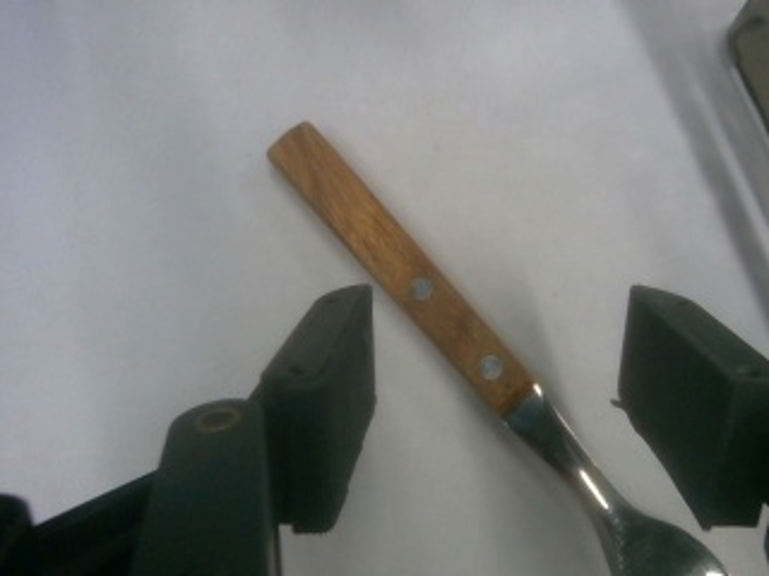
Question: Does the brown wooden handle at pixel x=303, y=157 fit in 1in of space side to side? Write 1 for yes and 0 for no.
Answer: 1

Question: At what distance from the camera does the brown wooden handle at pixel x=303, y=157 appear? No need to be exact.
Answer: 15cm

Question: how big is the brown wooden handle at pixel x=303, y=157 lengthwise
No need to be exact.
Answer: 10cm

